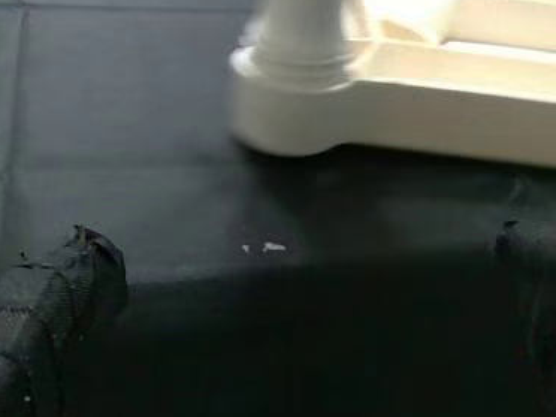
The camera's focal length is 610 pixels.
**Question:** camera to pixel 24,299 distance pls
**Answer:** That's 0.075 meters.

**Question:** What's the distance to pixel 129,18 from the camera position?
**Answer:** It's about 0.401 meters away.

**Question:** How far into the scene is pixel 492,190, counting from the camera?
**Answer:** Somewhere near 0.277 meters.

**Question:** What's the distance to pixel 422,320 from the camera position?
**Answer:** 0.245 meters or so.

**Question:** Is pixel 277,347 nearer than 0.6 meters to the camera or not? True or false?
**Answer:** true

